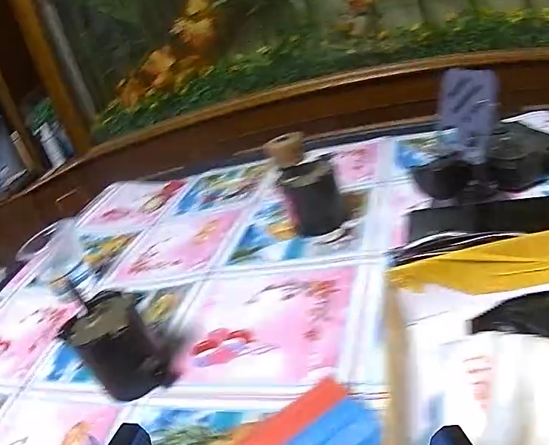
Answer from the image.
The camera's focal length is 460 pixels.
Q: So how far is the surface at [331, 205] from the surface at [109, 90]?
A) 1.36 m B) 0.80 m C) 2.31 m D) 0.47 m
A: A) 1.36 m
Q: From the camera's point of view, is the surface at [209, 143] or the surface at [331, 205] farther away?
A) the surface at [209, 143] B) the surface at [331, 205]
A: A) the surface at [209, 143]
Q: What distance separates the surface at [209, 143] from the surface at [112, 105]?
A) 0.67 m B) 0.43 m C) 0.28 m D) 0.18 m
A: B) 0.43 m
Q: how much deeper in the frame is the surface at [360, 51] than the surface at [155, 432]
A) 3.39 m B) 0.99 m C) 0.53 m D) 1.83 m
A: B) 0.99 m
